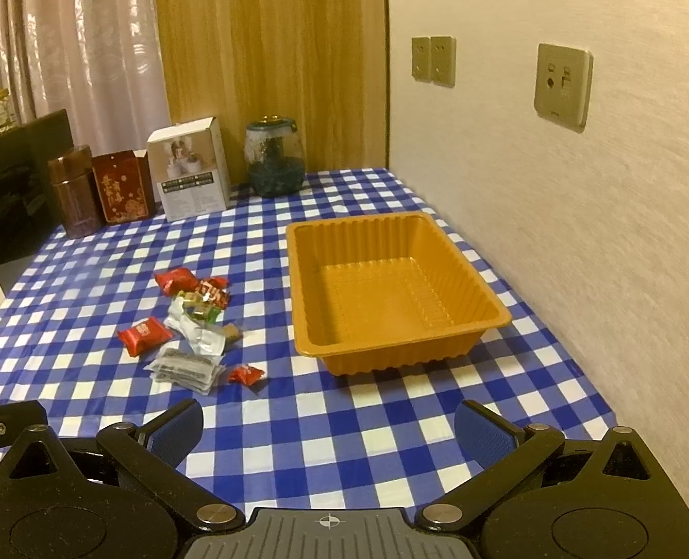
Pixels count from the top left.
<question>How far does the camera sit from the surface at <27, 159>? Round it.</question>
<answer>About 74 cm</answer>
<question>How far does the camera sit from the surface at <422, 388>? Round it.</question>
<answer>About 37 cm</answer>
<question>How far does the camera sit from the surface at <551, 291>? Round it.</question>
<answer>About 43 cm</answer>
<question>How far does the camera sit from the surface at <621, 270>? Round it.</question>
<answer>About 31 cm</answer>
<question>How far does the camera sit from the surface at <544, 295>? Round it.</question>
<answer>About 44 cm</answer>
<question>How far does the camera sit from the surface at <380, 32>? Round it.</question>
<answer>About 76 cm</answer>
